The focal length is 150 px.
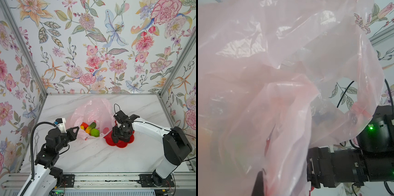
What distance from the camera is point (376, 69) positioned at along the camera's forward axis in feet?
0.868

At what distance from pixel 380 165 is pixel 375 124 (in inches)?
2.63

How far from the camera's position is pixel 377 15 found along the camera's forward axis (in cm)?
77.6

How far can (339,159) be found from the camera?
312 mm

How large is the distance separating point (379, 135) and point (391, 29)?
0.765 m

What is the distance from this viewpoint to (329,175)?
29.9 centimetres

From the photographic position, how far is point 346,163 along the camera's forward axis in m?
0.307

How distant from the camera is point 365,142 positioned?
293 millimetres

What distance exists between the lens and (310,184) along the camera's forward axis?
301mm

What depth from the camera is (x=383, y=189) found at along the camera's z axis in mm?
745

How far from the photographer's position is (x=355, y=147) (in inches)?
12.55

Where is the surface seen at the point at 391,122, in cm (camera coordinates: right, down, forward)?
(14.4, 3.5, 27.7)

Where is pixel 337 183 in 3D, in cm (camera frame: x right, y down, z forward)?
(7.3, 14.9, 31.1)

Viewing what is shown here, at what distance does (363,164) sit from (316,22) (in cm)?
24.2

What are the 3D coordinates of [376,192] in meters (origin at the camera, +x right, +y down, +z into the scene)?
(0.333, 0.377, 0.753)
